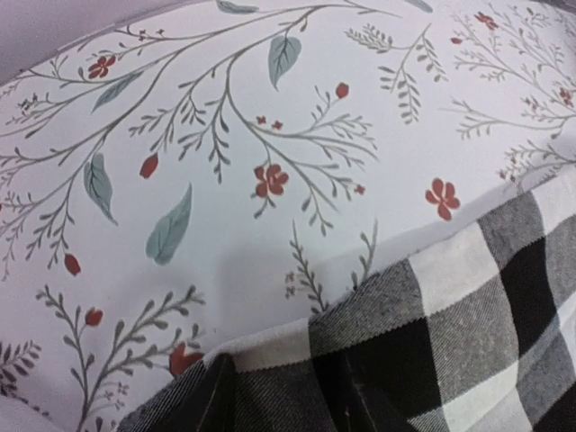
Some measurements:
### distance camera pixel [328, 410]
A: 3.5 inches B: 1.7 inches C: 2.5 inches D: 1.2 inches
A

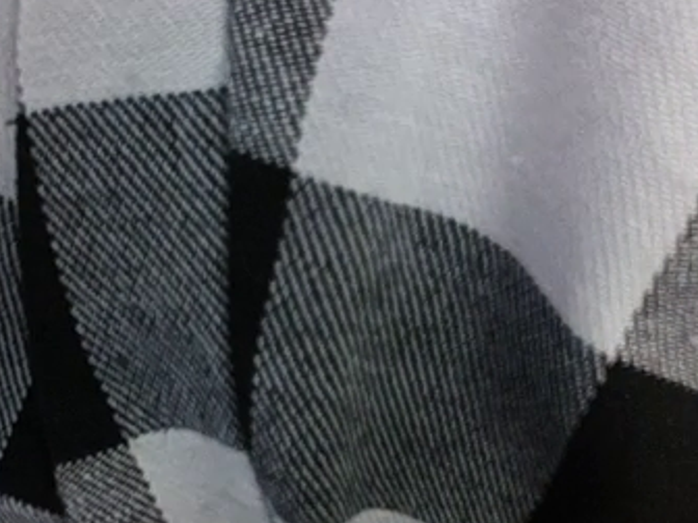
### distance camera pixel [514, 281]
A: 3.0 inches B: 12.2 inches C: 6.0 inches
A

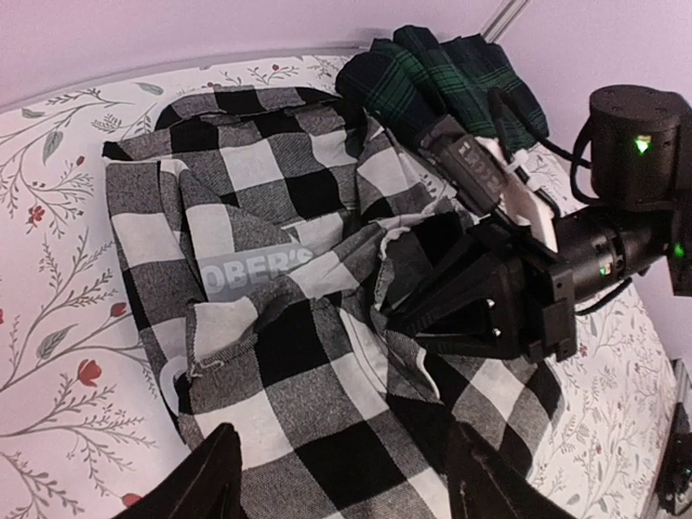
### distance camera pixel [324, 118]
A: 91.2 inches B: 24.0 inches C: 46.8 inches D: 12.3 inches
D

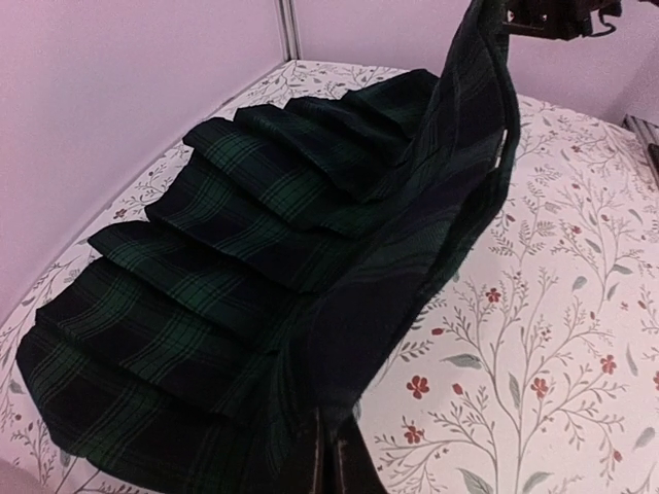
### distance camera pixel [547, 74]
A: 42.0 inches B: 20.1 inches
B

